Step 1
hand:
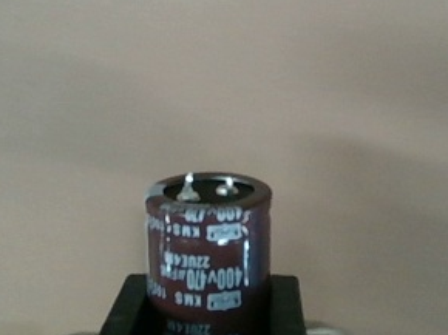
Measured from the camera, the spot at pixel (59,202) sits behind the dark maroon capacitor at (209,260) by 151mm.
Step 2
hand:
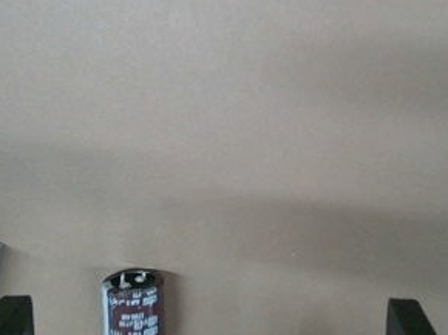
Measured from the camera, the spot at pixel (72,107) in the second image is 301mm away.
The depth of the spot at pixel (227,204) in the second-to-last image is 148mm.
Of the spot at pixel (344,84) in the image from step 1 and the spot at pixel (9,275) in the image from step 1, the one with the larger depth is the spot at pixel (9,275) in the image from step 1.
